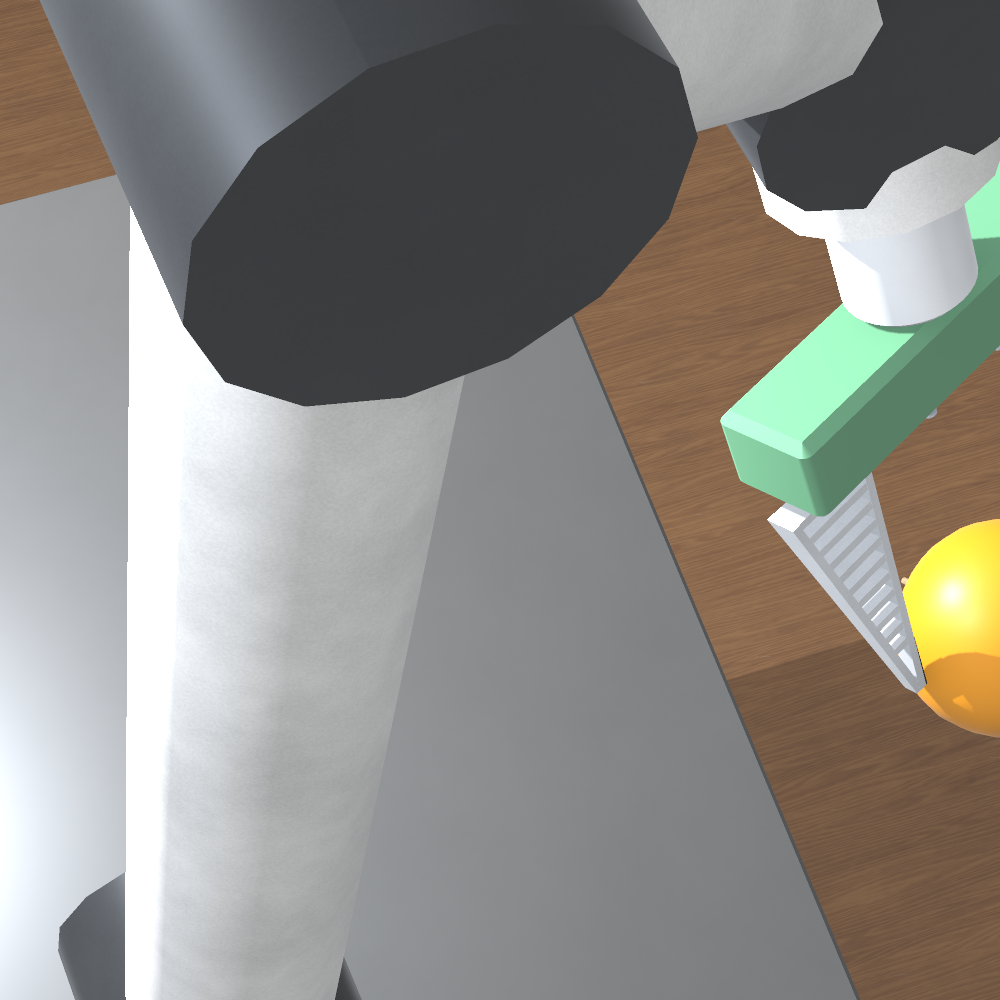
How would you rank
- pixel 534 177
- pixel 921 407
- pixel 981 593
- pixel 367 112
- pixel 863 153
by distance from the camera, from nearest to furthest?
pixel 367 112 < pixel 534 177 < pixel 863 153 < pixel 921 407 < pixel 981 593

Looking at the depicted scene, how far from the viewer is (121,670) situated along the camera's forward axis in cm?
106.3

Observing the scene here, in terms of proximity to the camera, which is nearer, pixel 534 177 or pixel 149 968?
pixel 534 177

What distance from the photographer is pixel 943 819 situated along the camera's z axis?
6.571 feet

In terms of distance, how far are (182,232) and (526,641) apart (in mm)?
717

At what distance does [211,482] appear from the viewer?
1.548ft

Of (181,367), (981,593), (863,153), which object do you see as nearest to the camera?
(181,367)

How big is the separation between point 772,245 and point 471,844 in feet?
4.576

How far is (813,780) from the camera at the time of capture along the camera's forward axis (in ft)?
6.638

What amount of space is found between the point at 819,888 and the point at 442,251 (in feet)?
5.426

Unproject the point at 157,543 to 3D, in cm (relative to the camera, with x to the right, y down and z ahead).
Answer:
(-7.6, 1.0, 50.9)

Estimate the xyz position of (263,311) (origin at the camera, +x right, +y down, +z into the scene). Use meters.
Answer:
(-0.039, -0.031, 0.381)

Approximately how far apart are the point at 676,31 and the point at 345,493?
0.115 m

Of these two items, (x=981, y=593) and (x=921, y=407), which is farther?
(x=981, y=593)

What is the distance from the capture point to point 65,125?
7.907 feet

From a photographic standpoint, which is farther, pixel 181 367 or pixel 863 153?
pixel 863 153

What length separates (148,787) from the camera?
0.610 meters

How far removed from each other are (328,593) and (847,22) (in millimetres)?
181

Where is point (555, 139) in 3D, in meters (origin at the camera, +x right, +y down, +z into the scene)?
(0.009, -0.059, 0.375)

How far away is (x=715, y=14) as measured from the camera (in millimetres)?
465

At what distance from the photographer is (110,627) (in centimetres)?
107.5

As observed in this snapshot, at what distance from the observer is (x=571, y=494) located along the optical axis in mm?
1108

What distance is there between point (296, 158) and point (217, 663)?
20.3 centimetres
